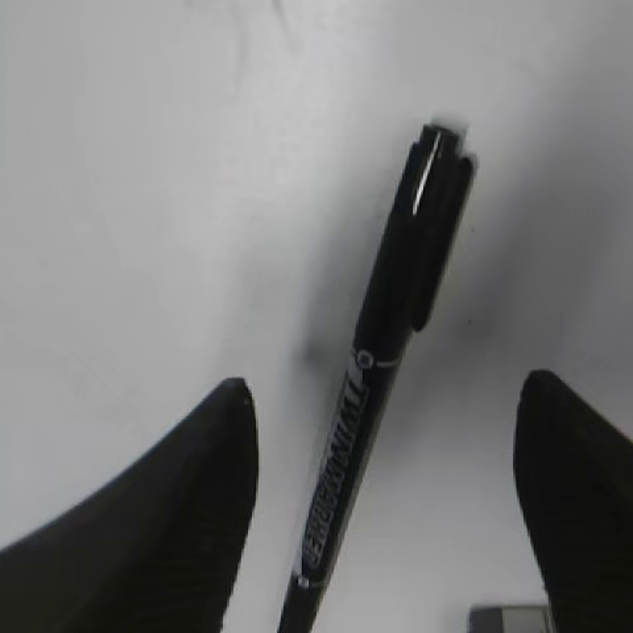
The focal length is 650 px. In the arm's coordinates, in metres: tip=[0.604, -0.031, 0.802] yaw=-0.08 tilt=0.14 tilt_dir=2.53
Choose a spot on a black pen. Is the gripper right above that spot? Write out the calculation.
Black pen: at (431, 197)
Spot straight below the gripper: (397, 378)
Gap right in the image ≈ 0.006 m
Gap up in the image ≈ 0.040 m
Image right, in the arm's axes = (cos(yaw), sin(yaw)) = (cos(-0.08), sin(-0.08)) = (0.997, -0.080)
Image up, in the arm's axes = (-sin(yaw), cos(yaw)) = (0.080, 0.997)
Move = gap right · image right + gap up · image up = 0.006 · (0.997, -0.080) + 0.040 · (0.080, 0.997) = (0.009, 0.039) m
Goal = tip + move = (0.604, -0.031) + (0.009, 0.039) = (0.613, 0.008) m
Distance to move = √(0.009² + 0.039²) = 0.040 m
Lined up (within 0.02 m)? 0.040 ≥ 0.02, so no
